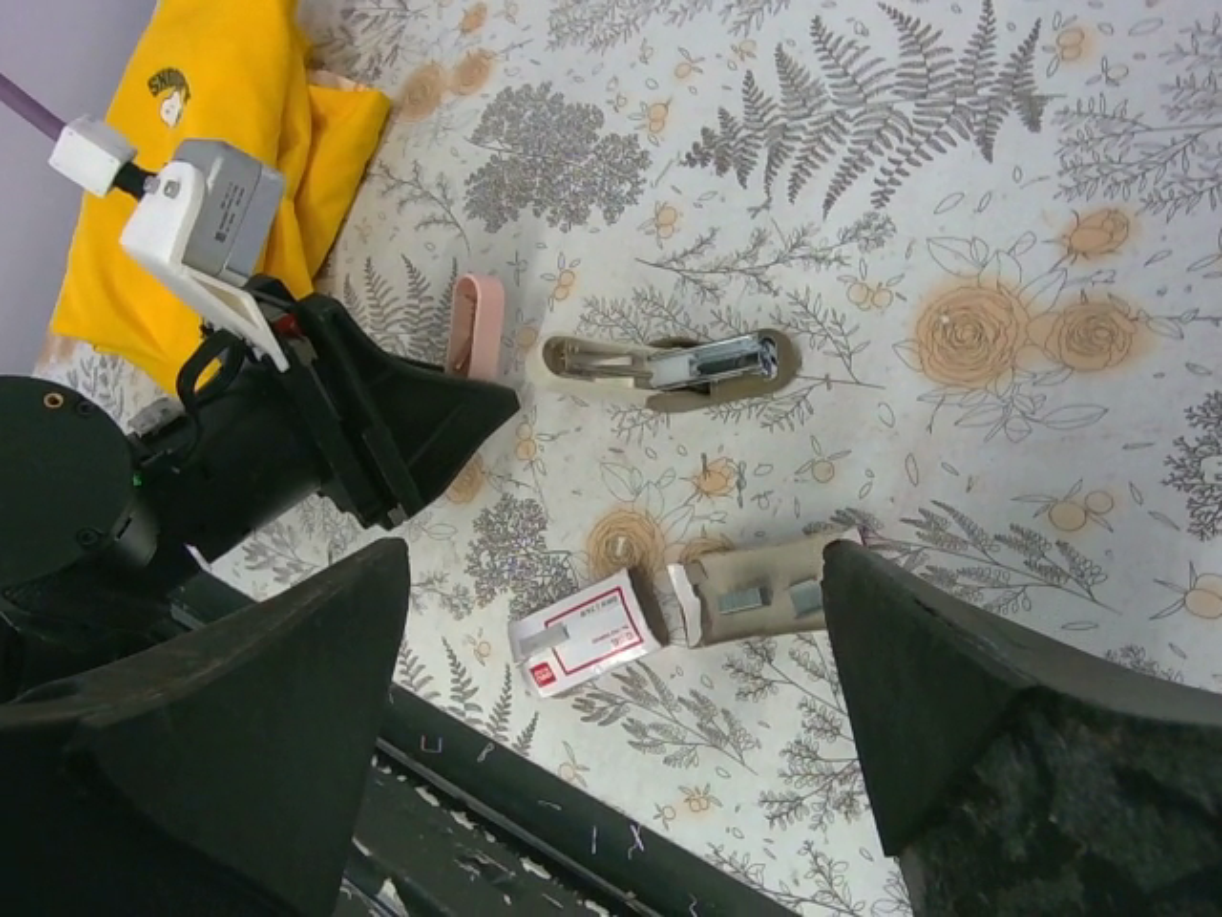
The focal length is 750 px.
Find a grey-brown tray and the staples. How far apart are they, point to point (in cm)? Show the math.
Grey-brown tray: pixel (755, 593), depth ≈ 30.2 cm
Staples: pixel (589, 635), depth ≈ 32.7 cm
Difference in the image plane ≈ 7.2 cm
Depth difference = 32.7 − 30.2 = 2.5 cm
Straight-line distance = √(difference in the image plane² + depth difference²) = √(7.2² + 2.5²) = 7.6 cm
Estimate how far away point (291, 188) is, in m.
0.45
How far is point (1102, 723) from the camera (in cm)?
6.3
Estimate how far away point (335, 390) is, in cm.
28.5
